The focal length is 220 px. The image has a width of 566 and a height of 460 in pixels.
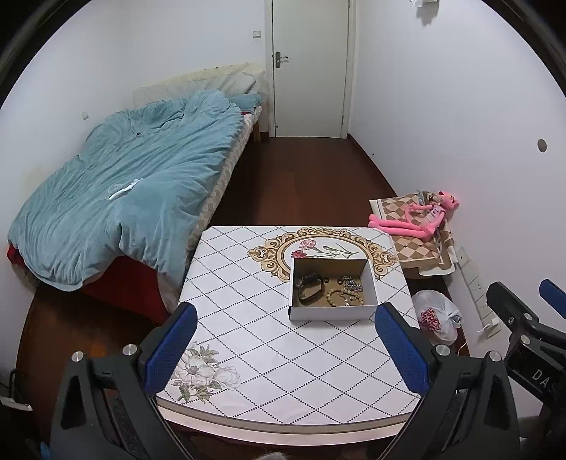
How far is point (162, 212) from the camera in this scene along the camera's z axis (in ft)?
1.60

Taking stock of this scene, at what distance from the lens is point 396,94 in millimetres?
1118

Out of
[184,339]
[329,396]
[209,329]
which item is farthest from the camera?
[209,329]

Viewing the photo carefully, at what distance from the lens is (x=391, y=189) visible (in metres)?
1.47

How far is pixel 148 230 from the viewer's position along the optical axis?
0.46m

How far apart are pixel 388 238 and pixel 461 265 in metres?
0.54

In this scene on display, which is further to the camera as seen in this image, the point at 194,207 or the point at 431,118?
the point at 431,118

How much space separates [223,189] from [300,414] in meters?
0.81

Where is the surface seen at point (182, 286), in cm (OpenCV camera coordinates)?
(-27.0, 12.0, 51.7)

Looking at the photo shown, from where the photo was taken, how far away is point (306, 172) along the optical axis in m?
1.75

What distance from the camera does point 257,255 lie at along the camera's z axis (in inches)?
22.20

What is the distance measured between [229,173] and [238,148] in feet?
0.97

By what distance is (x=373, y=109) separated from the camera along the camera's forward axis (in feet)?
5.04

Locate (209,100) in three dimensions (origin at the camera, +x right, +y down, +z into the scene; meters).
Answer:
(-0.579, -1.087, 1.358)

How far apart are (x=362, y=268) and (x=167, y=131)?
139.4 cm

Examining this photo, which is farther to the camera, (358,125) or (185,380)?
(358,125)

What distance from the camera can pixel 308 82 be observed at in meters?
1.85
